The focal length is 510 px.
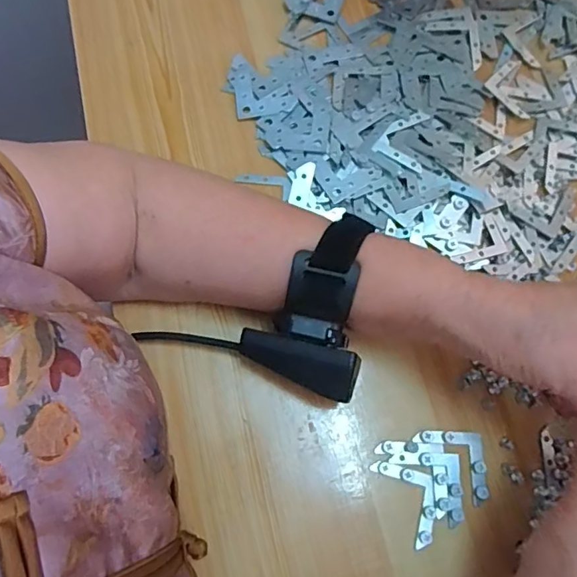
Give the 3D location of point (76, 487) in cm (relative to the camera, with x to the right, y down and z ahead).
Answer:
(-7.9, 7.3, 18.5)

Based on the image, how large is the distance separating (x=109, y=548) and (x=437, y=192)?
300 mm

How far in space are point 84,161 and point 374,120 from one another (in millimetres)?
216

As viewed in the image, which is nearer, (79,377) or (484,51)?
(79,377)

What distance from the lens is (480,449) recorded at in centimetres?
32.9

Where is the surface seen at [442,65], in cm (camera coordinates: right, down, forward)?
(12.0, -17.6, 41.3)

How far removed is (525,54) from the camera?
0.427 m

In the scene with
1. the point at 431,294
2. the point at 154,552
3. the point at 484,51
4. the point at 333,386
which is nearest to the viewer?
the point at 154,552

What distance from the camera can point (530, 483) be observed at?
0.327 meters

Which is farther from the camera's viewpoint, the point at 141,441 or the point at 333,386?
the point at 333,386

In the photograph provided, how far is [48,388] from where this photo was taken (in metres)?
0.182

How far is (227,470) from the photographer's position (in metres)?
0.315

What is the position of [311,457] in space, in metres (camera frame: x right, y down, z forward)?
(0.013, 0.105, 0.321)

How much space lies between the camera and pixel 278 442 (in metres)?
0.322

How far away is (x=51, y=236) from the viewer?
0.776ft

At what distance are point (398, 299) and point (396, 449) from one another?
0.108 m

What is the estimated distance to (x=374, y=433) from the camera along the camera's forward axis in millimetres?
327

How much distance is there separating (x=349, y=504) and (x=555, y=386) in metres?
0.136

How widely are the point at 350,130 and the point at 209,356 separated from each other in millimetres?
193

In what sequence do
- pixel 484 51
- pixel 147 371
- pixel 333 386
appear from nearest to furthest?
1. pixel 147 371
2. pixel 333 386
3. pixel 484 51

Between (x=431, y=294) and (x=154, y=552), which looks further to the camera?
(x=431, y=294)

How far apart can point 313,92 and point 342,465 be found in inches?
10.67

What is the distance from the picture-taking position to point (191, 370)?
0.333 meters
